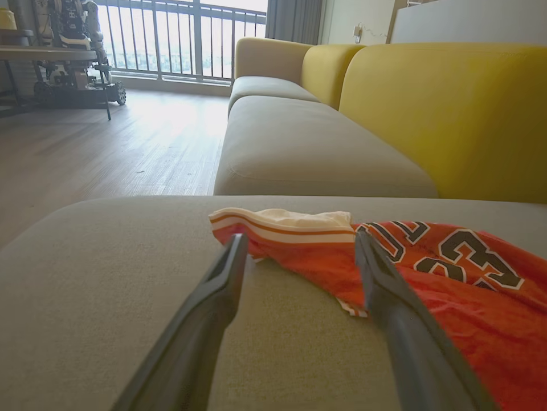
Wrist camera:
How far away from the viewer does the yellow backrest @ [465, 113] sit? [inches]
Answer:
approx. 25.8 inches
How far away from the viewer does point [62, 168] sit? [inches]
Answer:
approx. 54.5 inches
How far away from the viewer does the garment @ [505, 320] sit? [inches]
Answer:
approx. 8.0 inches
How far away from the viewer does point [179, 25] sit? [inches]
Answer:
approx. 133.8 inches
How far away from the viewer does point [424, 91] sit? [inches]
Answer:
approx. 32.5 inches
